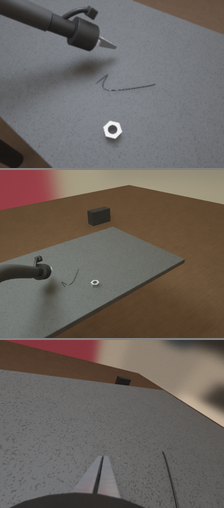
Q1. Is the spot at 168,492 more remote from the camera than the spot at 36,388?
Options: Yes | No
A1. No

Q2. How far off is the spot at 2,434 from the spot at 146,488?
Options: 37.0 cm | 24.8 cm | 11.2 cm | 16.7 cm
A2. 24.8 cm

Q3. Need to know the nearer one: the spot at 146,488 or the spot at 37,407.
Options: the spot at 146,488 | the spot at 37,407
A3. the spot at 146,488

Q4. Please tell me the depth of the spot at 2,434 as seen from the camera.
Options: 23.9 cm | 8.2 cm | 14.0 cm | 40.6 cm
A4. 14.0 cm

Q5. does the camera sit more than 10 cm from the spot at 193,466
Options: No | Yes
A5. Yes

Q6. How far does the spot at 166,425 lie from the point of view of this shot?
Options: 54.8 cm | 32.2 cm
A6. 32.2 cm

